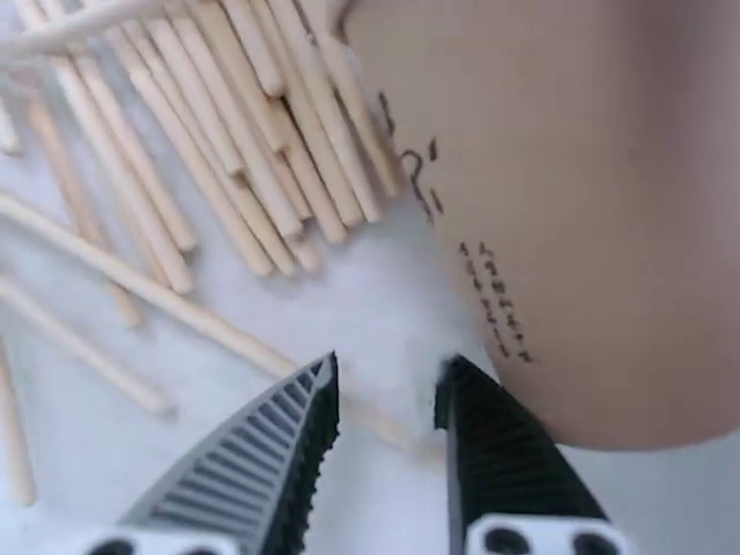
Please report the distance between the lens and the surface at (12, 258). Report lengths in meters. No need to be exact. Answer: Roughly 0.15m.
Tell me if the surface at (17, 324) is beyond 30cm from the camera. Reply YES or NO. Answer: NO
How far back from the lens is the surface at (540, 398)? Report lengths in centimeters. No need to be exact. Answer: Somewhere near 10cm.
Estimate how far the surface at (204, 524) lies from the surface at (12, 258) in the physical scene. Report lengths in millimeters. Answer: roughly 115mm
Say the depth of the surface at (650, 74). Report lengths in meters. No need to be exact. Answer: Estimated at 0.07m.
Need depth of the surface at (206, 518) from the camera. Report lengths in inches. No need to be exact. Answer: 3in from the camera.
